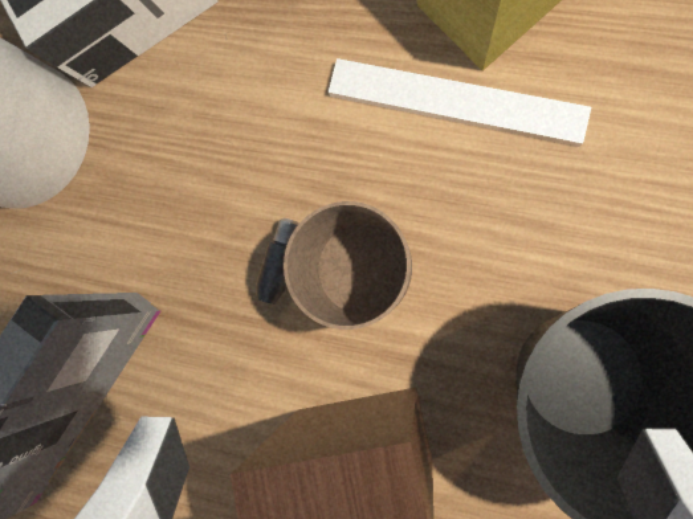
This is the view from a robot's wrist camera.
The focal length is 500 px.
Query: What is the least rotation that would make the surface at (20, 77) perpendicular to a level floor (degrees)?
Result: 0
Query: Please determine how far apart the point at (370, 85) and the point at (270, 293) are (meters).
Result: 0.12
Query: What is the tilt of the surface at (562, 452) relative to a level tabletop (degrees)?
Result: 80
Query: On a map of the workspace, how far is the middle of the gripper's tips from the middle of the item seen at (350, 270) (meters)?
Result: 0.05
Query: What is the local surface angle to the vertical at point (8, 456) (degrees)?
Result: 0
